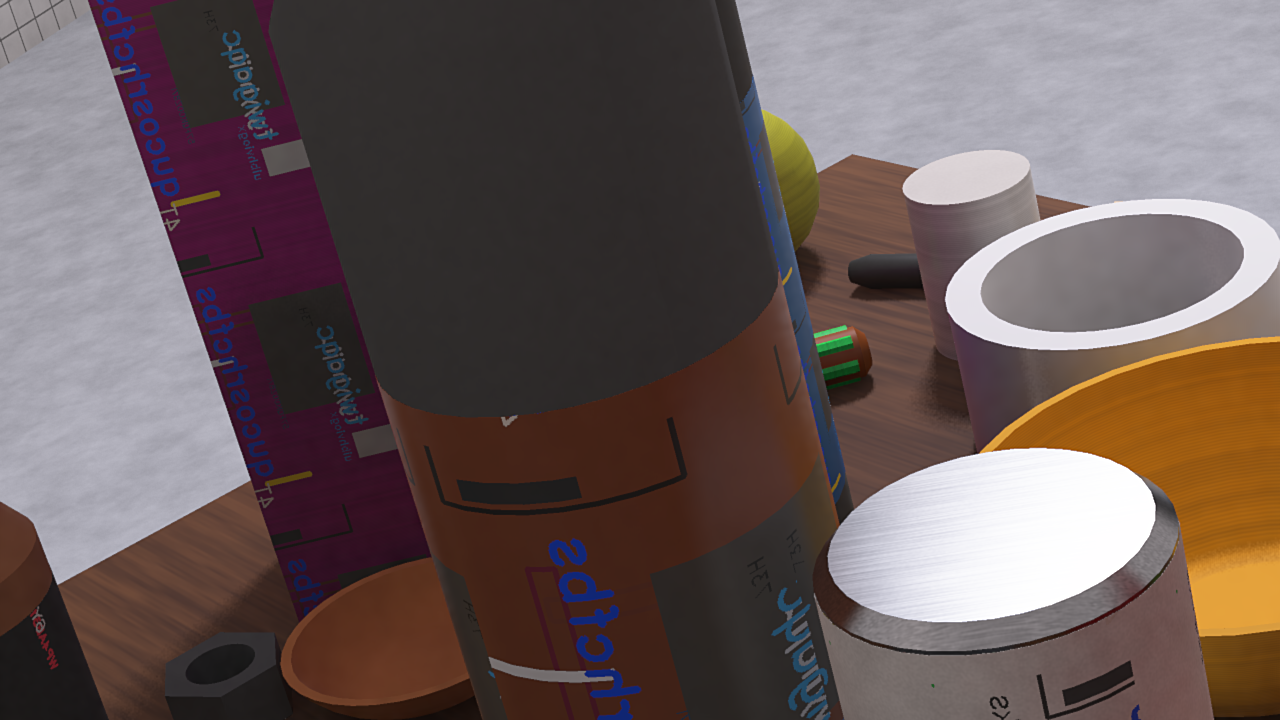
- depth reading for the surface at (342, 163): 52 cm.
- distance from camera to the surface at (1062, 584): 52 cm.
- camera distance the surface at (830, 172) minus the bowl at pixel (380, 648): 25 cm.
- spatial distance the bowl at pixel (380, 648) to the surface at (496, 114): 30 cm.
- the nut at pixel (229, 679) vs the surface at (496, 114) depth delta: 25 cm.
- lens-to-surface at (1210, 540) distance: 72 cm.
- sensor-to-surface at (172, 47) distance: 73 cm.
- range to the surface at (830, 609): 53 cm.
